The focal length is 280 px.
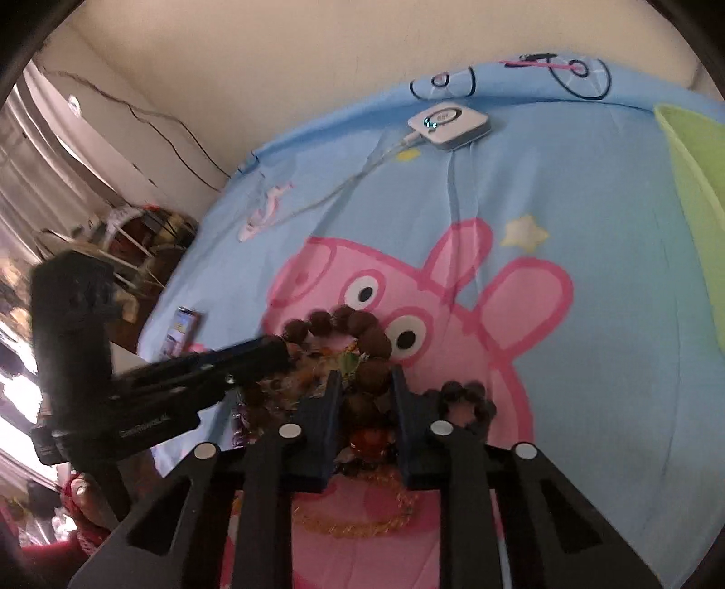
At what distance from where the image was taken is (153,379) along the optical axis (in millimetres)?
140

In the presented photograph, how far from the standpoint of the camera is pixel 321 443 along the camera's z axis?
7.6cm

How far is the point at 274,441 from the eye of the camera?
7.3cm

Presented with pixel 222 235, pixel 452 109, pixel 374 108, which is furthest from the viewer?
pixel 222 235

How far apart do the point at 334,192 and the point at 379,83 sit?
7.53 inches

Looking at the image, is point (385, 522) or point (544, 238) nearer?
point (385, 522)

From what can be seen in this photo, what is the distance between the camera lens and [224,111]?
40.2cm

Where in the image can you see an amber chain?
(363, 521)

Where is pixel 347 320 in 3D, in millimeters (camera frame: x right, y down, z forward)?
(-9, 6, 156)

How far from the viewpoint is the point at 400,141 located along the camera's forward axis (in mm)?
254

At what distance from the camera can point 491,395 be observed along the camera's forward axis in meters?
0.105

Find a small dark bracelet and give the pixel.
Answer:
[467, 398]

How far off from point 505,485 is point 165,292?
0.586 m

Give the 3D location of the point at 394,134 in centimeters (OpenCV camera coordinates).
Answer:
(3.4, -19.9, 26.9)

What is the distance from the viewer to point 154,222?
558 mm

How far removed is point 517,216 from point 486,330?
0.075 meters

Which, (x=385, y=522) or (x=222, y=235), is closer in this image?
(x=385, y=522)

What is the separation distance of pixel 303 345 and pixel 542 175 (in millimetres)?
195

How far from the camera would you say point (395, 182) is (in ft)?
0.718
